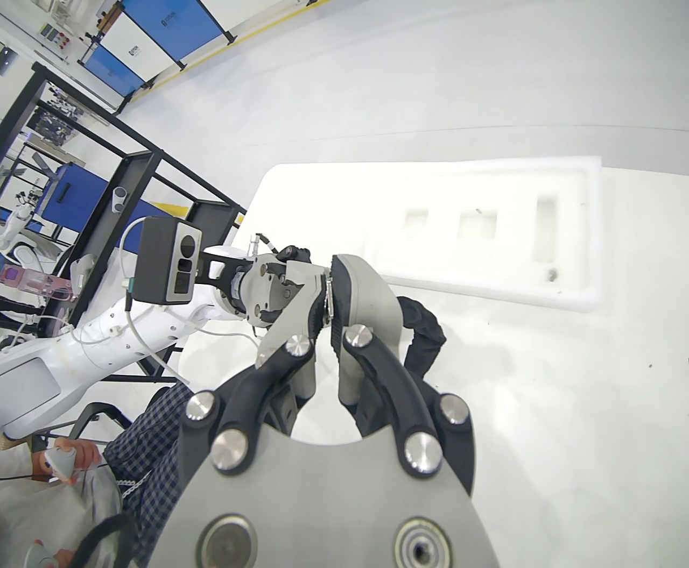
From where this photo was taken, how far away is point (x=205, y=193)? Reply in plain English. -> Estimated at 201.9 cm.
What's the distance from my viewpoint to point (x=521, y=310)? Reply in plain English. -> Depth: 33.4 cm.
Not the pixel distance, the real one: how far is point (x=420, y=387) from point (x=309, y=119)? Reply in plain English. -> Estimated: 201.6 cm.
